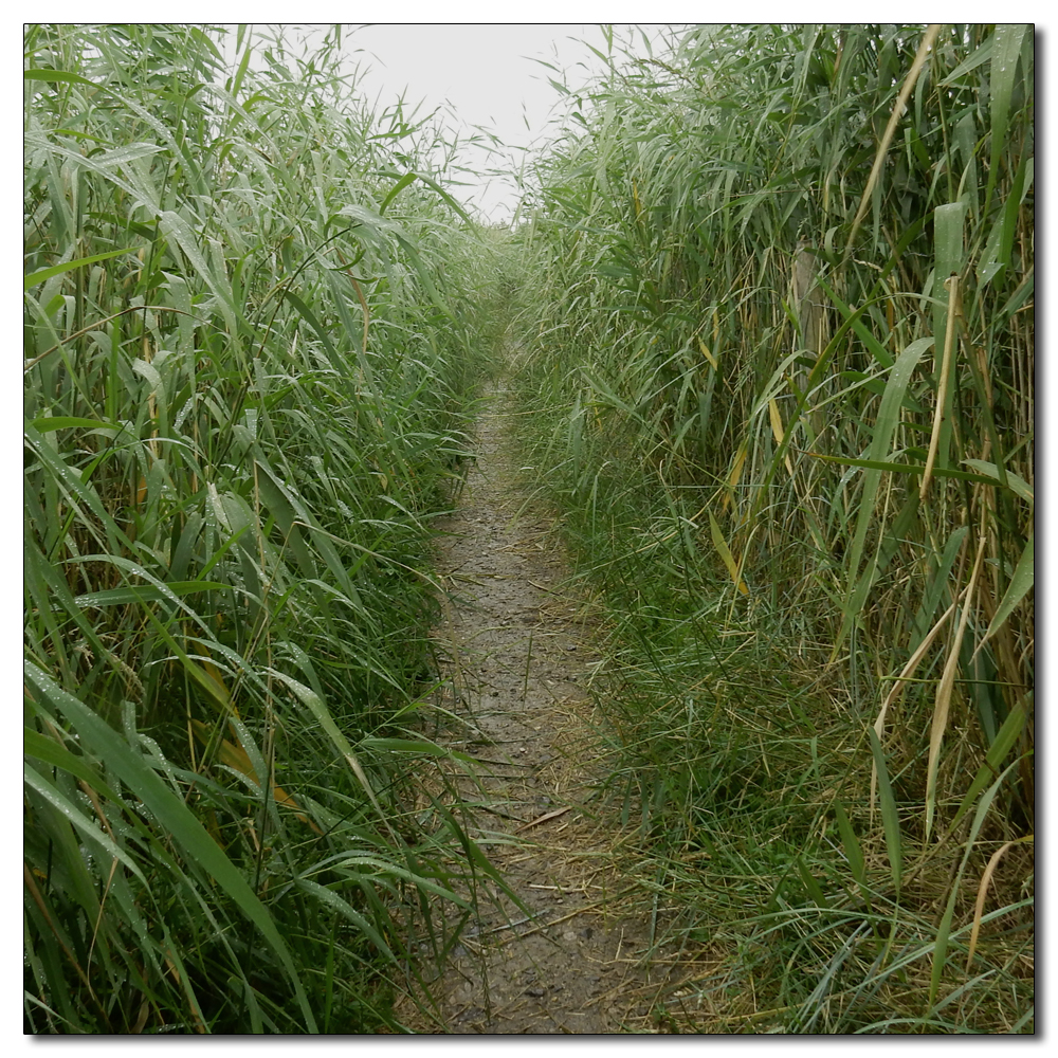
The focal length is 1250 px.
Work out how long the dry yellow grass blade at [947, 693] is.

0.38 metres

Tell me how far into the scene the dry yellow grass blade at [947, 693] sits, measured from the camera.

1.53 metres

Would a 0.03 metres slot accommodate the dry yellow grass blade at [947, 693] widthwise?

yep

